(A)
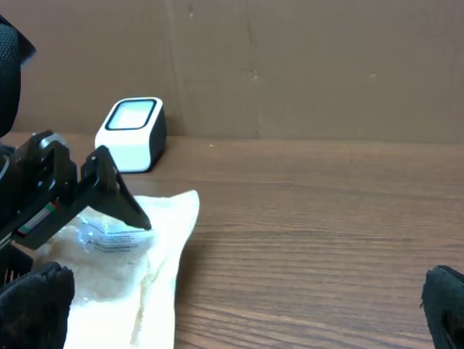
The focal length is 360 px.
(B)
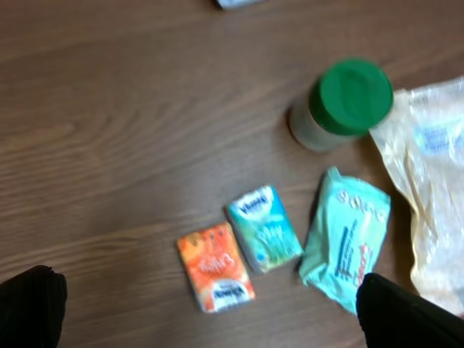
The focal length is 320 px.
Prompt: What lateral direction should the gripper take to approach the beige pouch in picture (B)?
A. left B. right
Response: B

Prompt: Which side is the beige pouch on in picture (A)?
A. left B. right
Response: A

